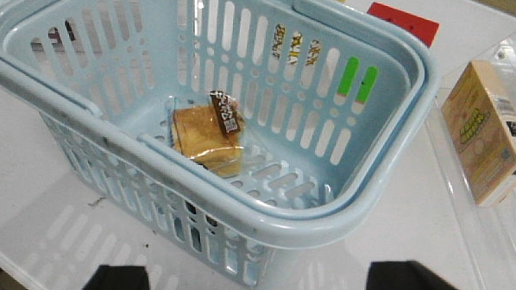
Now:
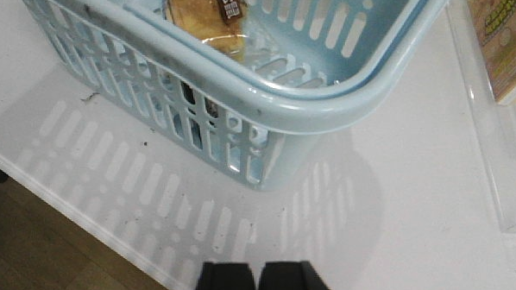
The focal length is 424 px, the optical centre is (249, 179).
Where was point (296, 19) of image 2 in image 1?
[288, 130]
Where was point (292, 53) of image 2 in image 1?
[286, 159]
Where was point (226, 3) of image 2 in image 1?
[225, 119]
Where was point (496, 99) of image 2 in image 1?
[477, 201]
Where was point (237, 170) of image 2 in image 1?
[235, 271]
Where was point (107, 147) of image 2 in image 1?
[110, 249]
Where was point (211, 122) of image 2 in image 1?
[211, 230]
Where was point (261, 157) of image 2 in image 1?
[257, 262]
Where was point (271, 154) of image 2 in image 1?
[266, 260]
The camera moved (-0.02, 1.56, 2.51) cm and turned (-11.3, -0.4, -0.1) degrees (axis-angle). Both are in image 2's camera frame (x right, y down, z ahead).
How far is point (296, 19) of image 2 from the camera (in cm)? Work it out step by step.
Same point in image 1: (288, 130)
Lens distortion: small
With the camera's turn undone = (288, 130) rotated by (11.3, 0.4, 0.1) degrees = (293, 42)
Disparity in y = 42 − 19 = 23 px
Pixels from centre = 42 − 179 = -137 px
Depth = (focal length × move down − pixels from centre × move ahead) ÷ disparity = (424 × 1.56 − (-137) × 2.51) ÷ 23 = (661.44 − (-343.87)) ÷ 23 = 1005.31 ÷ 23 = 43.7 cm
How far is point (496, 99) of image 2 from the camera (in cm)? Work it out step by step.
Same point in image 1: (477, 201)
Lens distortion: small
With the camera's turn undone = (477, 201) rotated by (11.3, 0.4, 0.1) degrees = (483, 117)
Disparity in y = 117 − 99 = 18 px
Pixels from centre = 117 − 179 = -62 px
Depth = (focal length × move down − pixels from centre × move ahead) ÷ disparity = (424 × 1.56 − (-62) × 2.51) ÷ 18 = (661.44 − (-155.62)) ÷ 18 = 817.06 ÷ 18 = 45.4 cm
